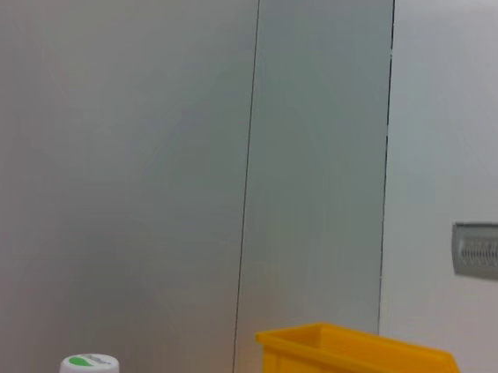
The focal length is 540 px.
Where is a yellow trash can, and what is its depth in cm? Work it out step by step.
Position in the image: (353, 349)
Edge pixels: (262, 347), (428, 347)
Size in the image = 428 − 262 = 166 px
True size ≈ 19.7 cm
Depth = focal length × true size ÷ size in the image = 540 × 19.7 ÷ 166 = 64.1 cm
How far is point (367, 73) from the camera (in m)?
0.971
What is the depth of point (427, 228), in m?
0.964
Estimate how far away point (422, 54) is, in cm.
100.7
